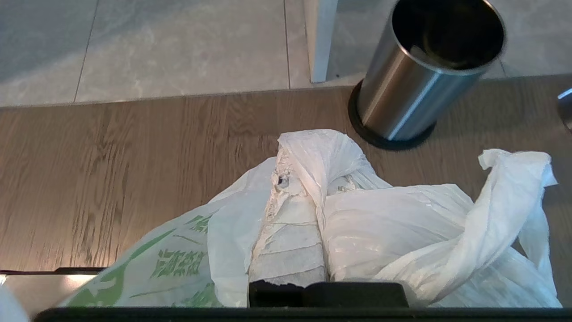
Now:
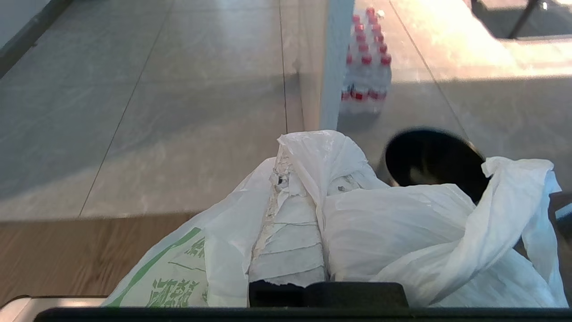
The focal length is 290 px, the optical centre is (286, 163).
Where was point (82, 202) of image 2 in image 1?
[74, 88]
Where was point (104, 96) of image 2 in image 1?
out of view
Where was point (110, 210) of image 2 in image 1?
[104, 95]
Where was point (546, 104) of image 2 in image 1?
out of view
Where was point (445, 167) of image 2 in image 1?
[455, 35]
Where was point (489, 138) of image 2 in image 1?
[507, 16]
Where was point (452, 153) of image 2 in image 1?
[466, 16]
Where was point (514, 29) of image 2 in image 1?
out of view
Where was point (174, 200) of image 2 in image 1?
[169, 84]
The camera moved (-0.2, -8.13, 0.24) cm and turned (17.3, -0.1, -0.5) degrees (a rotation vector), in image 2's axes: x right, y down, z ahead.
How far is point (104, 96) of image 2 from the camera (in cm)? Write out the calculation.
In image 1: out of view, so can't triangulate
Estimated depth ~ 112.7 cm
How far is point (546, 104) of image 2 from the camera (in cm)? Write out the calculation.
In image 1: out of view, so can't triangulate
Estimated depth ~ 105.9 cm
